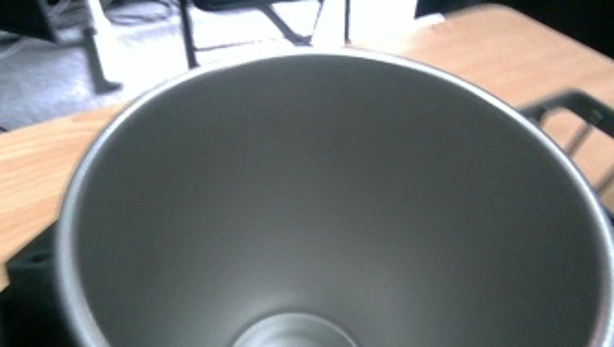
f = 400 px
What depth would a depth sensor at the camera report for the metal cup at pixel 345,235? Answer in a sentence.
The depth of the metal cup at pixel 345,235 is 11.1 centimeters.
I'm trying to figure out if the point at 32,157 or the point at 67,76 is closer to the camera. Which? Answer in a sentence.
Of the two, the point at 32,157 and the point at 67,76, the one nearest the camera is the point at 32,157.
Along the viewing direction, how far away is the point at 609,34? Answer in a sentence.
Looking through the camera, the point at 609,34 is about 117.1 centimeters away.
Would you say the point at 362,161 or the point at 58,183 is farther from the camera? Answer in a sentence.
Between the point at 362,161 and the point at 58,183, the object deeper in the scene is the point at 58,183.
